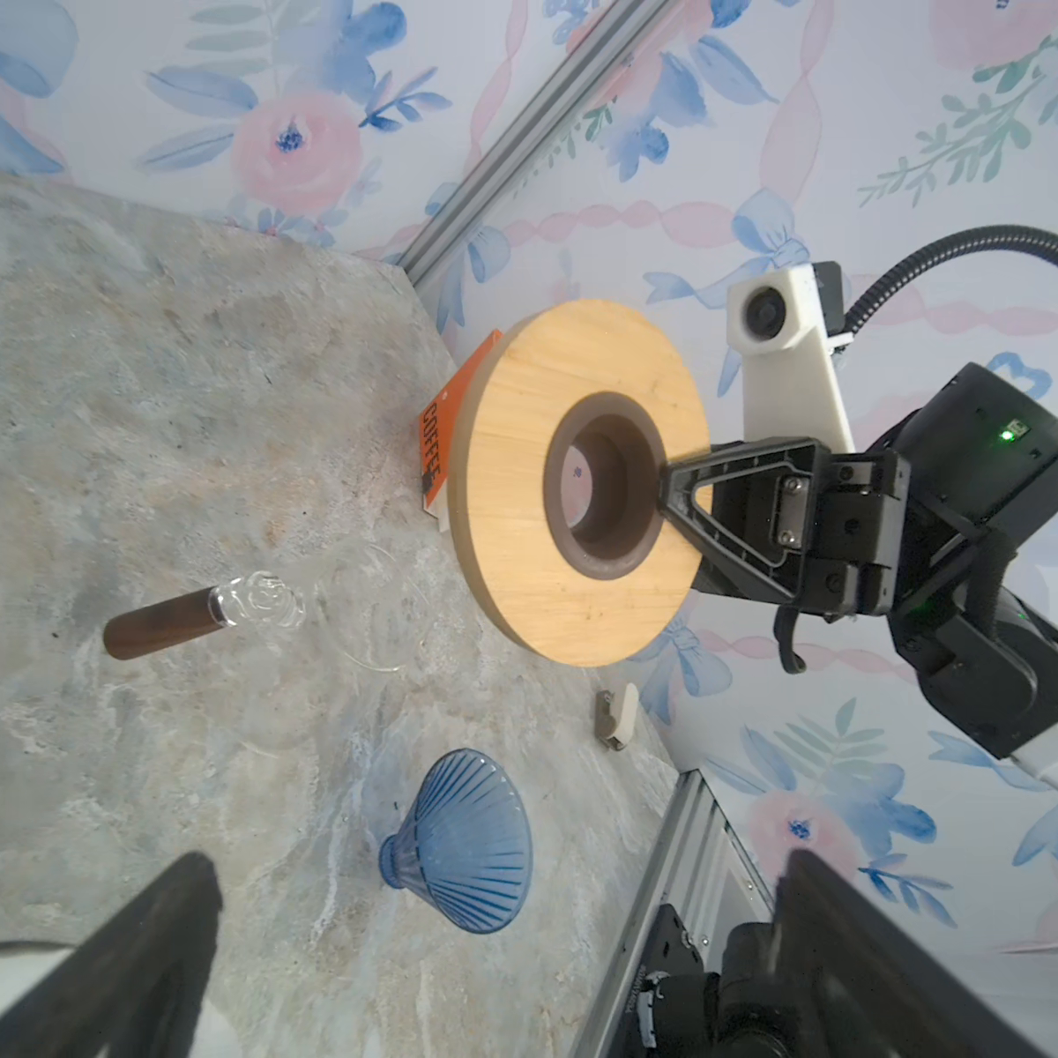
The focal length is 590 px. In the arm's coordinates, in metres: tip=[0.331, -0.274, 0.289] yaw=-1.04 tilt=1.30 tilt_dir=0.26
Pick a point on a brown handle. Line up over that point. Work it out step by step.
Brown handle: at (169, 622)
Where the gripper would land: (14, 1024)
Error right in the image ≈ -0.016 m, after correcting for the viewing angle (in raw pixels, the point is right of the landing spot)
Error up in the image ≈ 0.142 m
Image right, in the arm's axes = (cos(yaw), sin(yaw)) = (cos(-1.04), sin(-1.04)) = (0.506, -0.862)
Image up, in the arm's axes = (-sin(yaw), cos(yaw)) = (0.862, 0.506)
Move = error right × image right + error up × image up = -0.016 × (0.506, -0.862) + 0.142 × (0.862, 0.506) = (0.114, 0.086) m
Goal = tip + move = (0.331, -0.274) + (0.114, 0.086) = (0.445, -0.188) m
Distance to move = √(0.114² + 0.086²) = 0.143 m
Already lined up (within 0.02 m)? 0.143 ≥ 0.02, so no
